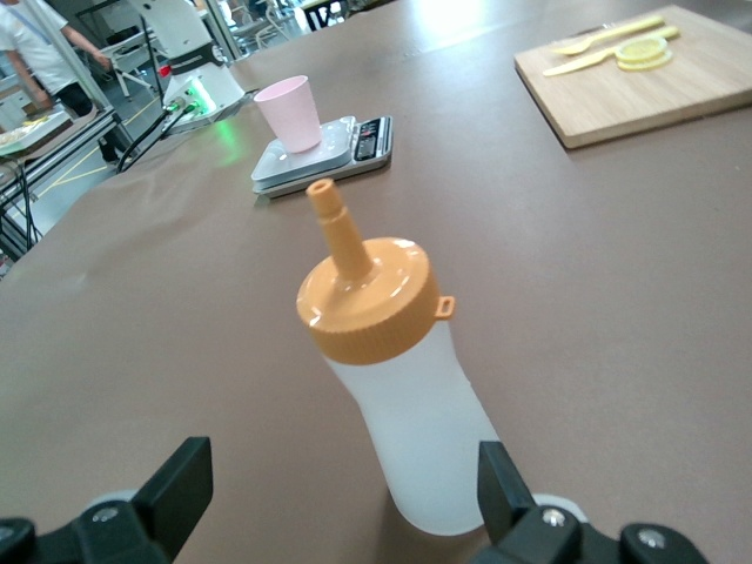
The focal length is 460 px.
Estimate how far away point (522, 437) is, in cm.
26.9
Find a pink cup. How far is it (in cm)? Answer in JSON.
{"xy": [286, 102], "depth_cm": 58.5}
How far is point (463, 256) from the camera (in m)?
0.41
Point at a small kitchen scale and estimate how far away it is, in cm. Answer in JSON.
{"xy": [354, 147], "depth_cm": 63.7}
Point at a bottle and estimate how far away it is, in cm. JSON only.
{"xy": [374, 311], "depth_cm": 15.4}
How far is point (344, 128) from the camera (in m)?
0.67
